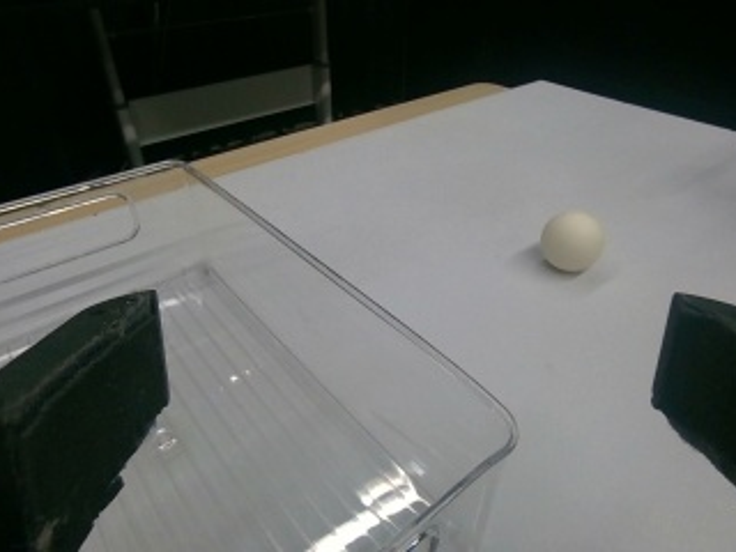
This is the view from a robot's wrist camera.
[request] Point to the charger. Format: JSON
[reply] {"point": null}
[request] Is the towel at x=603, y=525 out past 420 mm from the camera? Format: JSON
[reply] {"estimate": null}
[request] Please tell me the depth of the spot at pixel x=502, y=523 as seen from the camera. I need it in millimetres. Format: JSON
[reply] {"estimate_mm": 207}
[request] What's the camera's distance to the spot at pixel x=155, y=201? I need it in millimetres. Format: JSON
[reply] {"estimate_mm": 308}
